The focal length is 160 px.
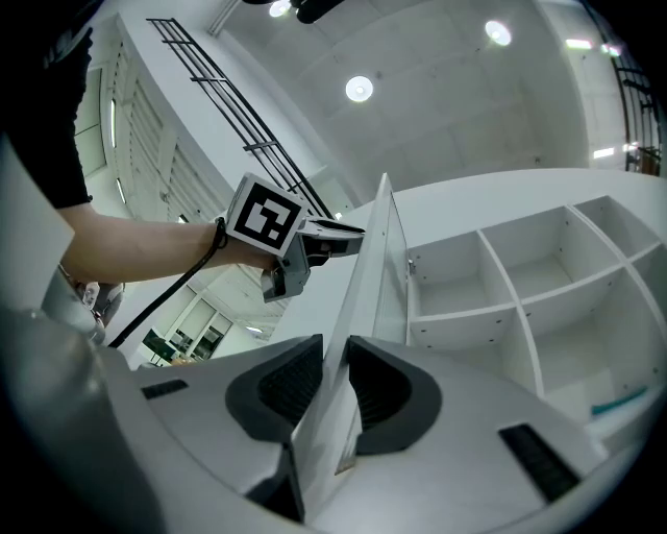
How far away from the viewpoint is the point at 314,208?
246.4 centimetres

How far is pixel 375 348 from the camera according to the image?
3.35 inches

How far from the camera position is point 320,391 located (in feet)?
0.31

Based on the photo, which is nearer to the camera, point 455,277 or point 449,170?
point 455,277

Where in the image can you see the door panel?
(365, 272)

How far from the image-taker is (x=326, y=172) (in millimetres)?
3573

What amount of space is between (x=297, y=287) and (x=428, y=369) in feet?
0.63

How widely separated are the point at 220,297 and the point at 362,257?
5.57 meters

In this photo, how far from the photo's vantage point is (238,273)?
9.054 ft

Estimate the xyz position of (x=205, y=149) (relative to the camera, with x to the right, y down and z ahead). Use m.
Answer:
(-1.247, -1.068, 1.054)

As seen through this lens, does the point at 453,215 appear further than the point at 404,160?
No

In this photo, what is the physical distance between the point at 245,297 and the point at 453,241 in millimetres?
4140

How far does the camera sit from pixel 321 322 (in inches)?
38.48

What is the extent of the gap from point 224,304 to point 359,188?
17.576 feet

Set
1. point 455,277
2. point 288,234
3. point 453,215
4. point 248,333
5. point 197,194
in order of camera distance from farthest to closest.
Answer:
1. point 248,333
2. point 197,194
3. point 453,215
4. point 455,277
5. point 288,234

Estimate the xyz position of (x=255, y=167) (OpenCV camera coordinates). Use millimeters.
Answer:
(-891, -1040, 1483)

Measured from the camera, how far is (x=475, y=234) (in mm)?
452

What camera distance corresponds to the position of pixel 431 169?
11.153 ft
